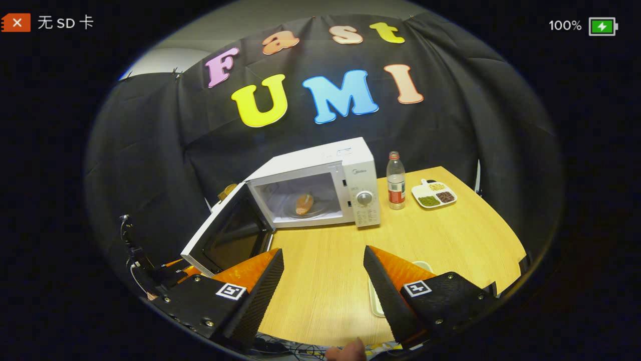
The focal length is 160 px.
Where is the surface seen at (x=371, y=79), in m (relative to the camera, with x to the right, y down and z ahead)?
(0.239, -0.554, 0.573)

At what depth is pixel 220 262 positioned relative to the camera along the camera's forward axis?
0.263m

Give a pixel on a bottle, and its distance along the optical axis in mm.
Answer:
(395,181), 459 mm

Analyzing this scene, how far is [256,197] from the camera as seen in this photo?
0.515m

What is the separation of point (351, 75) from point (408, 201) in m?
0.673

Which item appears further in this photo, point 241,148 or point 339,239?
point 241,148

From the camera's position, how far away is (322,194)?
0.667 m

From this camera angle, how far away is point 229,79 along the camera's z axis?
1.938 feet

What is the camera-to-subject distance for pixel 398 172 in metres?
0.449

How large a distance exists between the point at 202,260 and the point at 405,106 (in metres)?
0.967

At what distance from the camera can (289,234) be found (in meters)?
0.541

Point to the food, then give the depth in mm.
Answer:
(304, 203), 584 mm

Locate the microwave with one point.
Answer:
[320, 183]

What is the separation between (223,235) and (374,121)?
76.9cm

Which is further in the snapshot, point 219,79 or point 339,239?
point 219,79

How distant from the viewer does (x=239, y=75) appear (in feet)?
1.919

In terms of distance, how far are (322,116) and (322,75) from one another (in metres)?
0.235

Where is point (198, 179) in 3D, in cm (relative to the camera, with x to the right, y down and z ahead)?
(-81.1, -3.3, 82.8)

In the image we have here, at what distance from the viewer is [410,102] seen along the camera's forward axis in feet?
1.950

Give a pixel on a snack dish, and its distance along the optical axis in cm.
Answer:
(433, 194), 48.5 cm
